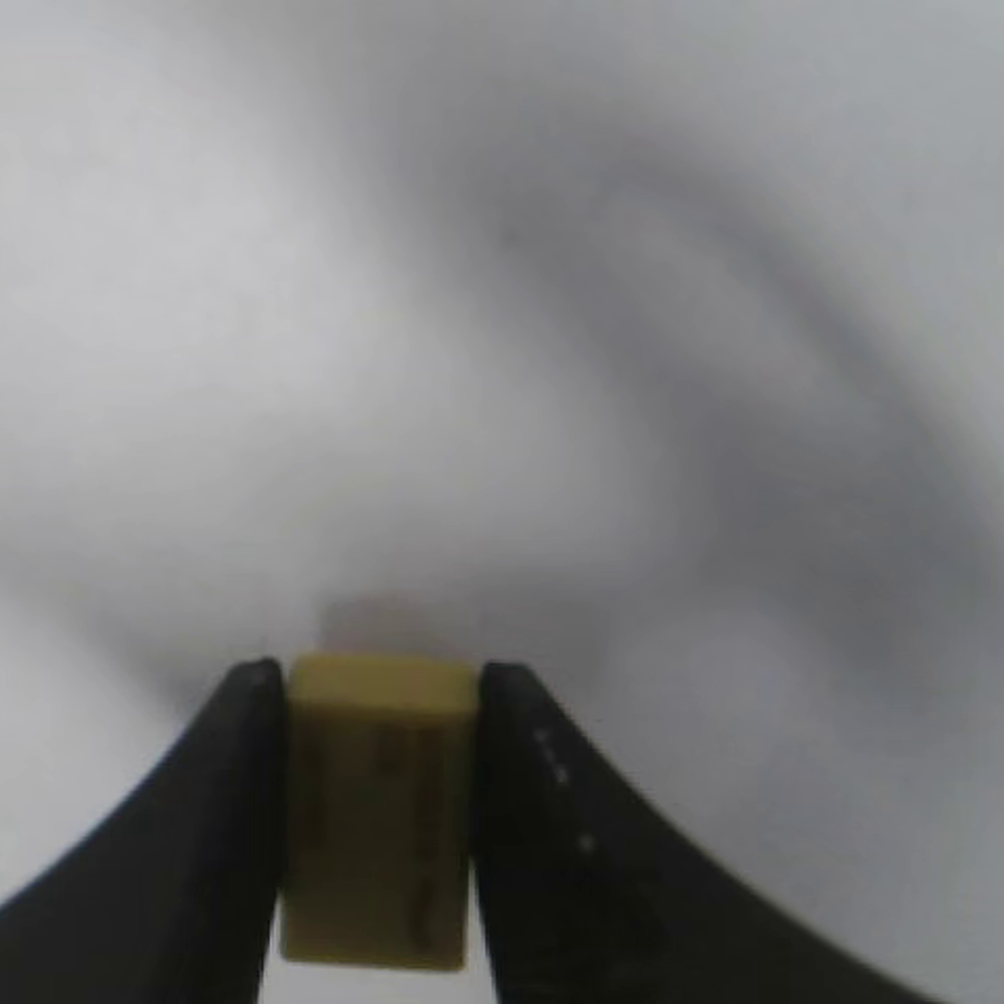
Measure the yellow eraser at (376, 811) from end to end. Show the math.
Physical size ≈ 3.4 cm
Endpoints: (369, 964), (384, 657)
Size in pixels = sqrt((384 - 369)^2 + (964 - 657)^2) = 307 px
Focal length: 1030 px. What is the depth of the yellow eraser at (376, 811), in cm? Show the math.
Distance from the camera = focal length * physical size / size in pixels = 1030 * 3.4 / 307 = 11.4 cm
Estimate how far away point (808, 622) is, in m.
0.130
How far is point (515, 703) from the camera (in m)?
0.105
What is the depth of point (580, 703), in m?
0.136
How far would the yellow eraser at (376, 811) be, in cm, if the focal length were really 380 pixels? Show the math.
Distance from the camera = focal length * physical size / size in pixels = 380 * 3.4 / 307 = 4.2 cm
